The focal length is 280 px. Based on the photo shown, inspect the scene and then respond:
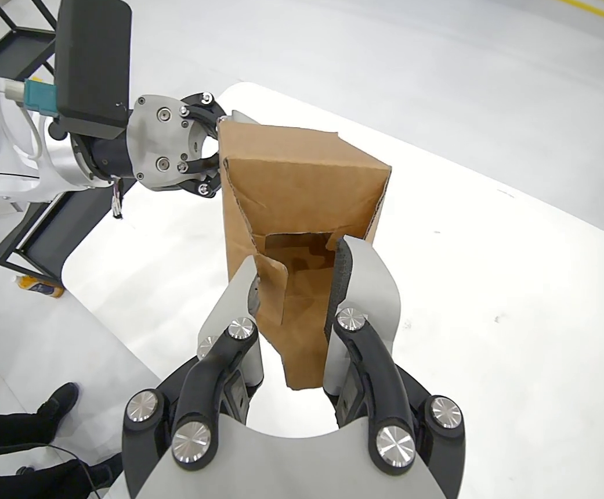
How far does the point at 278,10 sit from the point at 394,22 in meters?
0.828

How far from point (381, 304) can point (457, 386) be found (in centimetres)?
37.9

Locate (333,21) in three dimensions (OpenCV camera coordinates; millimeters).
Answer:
(192, -1516, 1838)

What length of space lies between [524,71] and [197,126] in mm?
2047

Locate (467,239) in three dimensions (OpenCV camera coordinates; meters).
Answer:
(0.271, -0.014, 0.462)

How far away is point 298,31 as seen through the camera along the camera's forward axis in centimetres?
183.5

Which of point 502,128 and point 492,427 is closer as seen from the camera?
point 492,427

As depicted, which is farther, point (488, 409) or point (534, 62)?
point (534, 62)

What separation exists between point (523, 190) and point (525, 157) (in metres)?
0.197

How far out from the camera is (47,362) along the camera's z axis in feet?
3.645

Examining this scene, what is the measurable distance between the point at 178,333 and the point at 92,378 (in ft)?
3.186

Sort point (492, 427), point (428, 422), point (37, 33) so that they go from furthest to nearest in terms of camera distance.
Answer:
point (37, 33) → point (492, 427) → point (428, 422)

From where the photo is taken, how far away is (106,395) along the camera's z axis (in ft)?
3.394

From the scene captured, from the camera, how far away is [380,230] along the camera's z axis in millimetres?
485

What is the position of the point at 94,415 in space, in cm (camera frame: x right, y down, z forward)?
(-80.4, 63.9, 100.7)

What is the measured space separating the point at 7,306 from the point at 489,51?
2.915 meters

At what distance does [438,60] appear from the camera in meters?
1.598

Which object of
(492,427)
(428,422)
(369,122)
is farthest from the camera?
(369,122)

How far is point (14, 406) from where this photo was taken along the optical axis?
1.049m

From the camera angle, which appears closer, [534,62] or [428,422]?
[428,422]

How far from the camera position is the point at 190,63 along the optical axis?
1826 mm

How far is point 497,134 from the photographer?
136.0 centimetres

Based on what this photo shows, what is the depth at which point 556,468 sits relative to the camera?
1.066 feet
